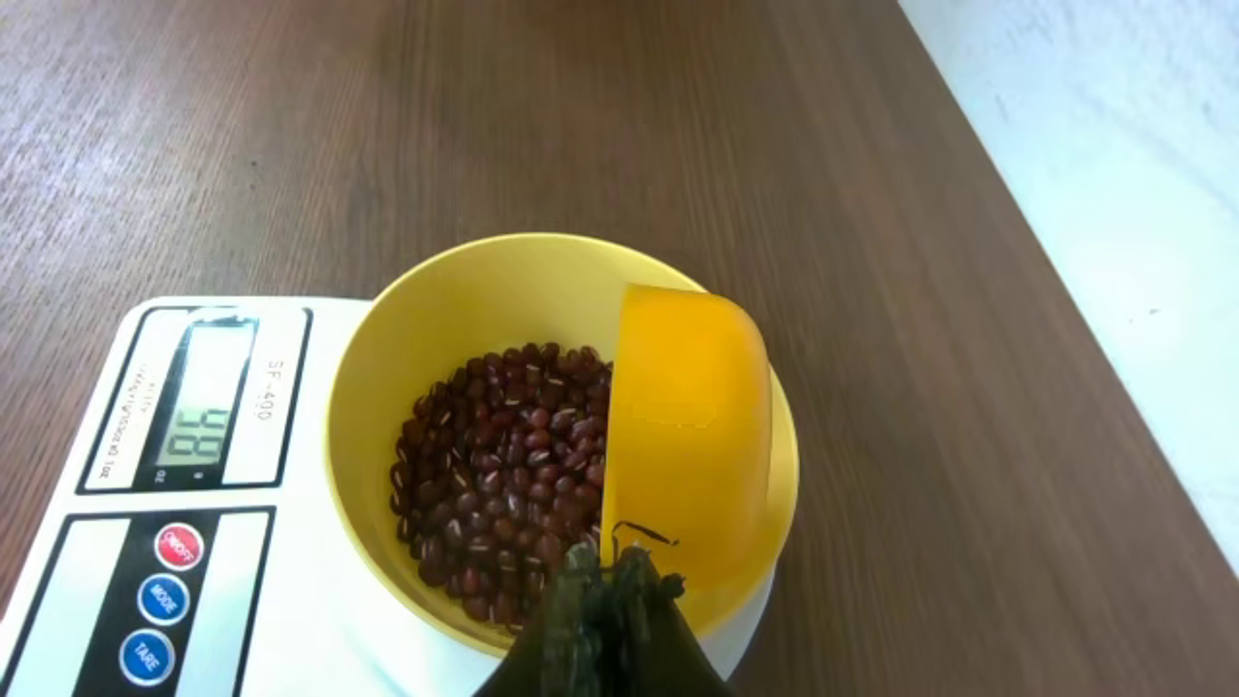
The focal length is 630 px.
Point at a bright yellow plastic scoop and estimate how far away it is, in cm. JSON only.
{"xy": [690, 388], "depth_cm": 10.9}
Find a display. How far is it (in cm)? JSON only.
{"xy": [217, 351], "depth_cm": 21.1}
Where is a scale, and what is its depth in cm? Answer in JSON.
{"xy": [200, 591], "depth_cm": 17.1}
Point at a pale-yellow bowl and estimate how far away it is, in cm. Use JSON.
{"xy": [513, 289], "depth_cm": 19.4}
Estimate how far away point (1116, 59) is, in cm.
37.5
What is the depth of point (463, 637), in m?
0.123
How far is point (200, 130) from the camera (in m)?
0.285
